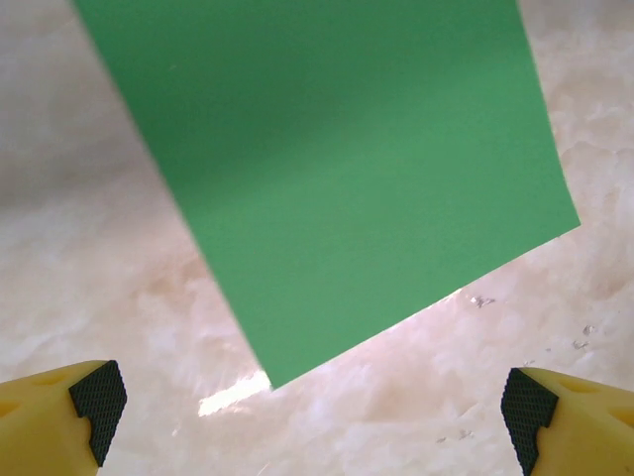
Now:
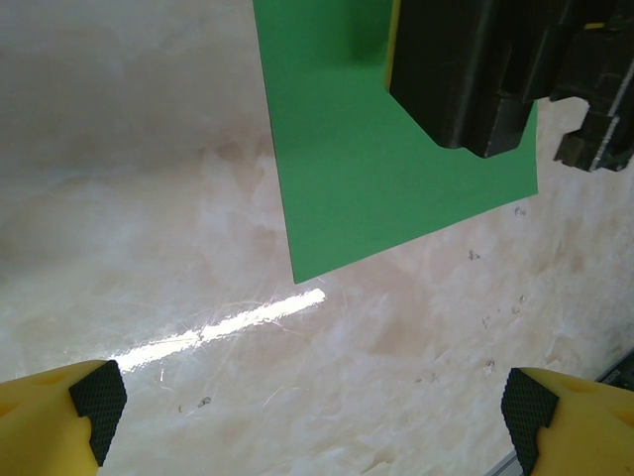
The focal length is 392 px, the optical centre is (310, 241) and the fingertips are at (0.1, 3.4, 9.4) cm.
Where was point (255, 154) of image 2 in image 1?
[182, 281]
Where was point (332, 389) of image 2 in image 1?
[327, 459]
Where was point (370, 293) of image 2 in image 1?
[346, 367]
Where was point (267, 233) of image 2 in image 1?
[215, 339]
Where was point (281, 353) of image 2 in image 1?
[260, 435]
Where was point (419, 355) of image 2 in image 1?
[434, 415]
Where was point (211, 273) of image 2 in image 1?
[172, 381]
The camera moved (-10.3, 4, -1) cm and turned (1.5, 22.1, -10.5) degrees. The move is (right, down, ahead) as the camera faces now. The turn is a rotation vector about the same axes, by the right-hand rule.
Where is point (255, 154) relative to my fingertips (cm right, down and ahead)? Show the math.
In image 1: (182, 281)
Lens distortion: small
With the camera's turn undone = (182, 281) rotated by (-1.5, -22.1, 10.5) degrees = (-29, 256)
Disparity in x = -29 - 255 = -284 px
Pixels from centre = -29 - 310 = -339 px
Depth = (focal length · move right - pixels from centre · move ahead) / disparity = (392 · (-10.3) - (-339) · (-1)) / (-284) = (-4037.6 - 339) / (-284) = -4376.6 / (-284) = 15.4 cm
Right of the camera = (x - centre x) · depth / focal length = (255 - 310) · 15.4 / 392 = -2.2 cm
Down from the camera = (y - centre y) · depth / focal length = (154 - 241) · 15.4 / 392 = -3.4 cm
Offset = (right, down, depth) - fingertips = (-2.2, -3.4, 15.4) - (0.1, 3.4, 9.4) = (-2.3, -6.8, 6.0) cm
Between the fingers? no
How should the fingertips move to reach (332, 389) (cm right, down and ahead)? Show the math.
In image 1: (327, 459)
Lens distortion: small
With the camera's turn undone = (327, 459) rotated by (-1.5, -22.1, 10.5) degrees = (123, 476)
Disparity in x = 123 - 332 = -209 px
Pixels from centre = 123 - 310 = -187 px
Depth = (focal length · move right - pixels from centre · move ahead) / disparity = (392 · (-10.3) - (-187) · (-1)) / (-209) = (-4037.6 - 187) / (-209) = -4224.6 / (-209) = 20.2 cm
Right of the camera = (x - centre x) · depth / focal length = (332 - 310) · 20.2 / 392 = 1.1 cm
Down from the camera = (y - centre y) · depth / focal length = (389 - 241) · 20.2 / 392 = 7.6 cm
Offset = (right, down, depth) - fingertips = (1.1, 7.6, 20.2) - (0.1, 3.4, 9.4) = (1.0, 4.2, 10.8) cm
Between the fingers? no
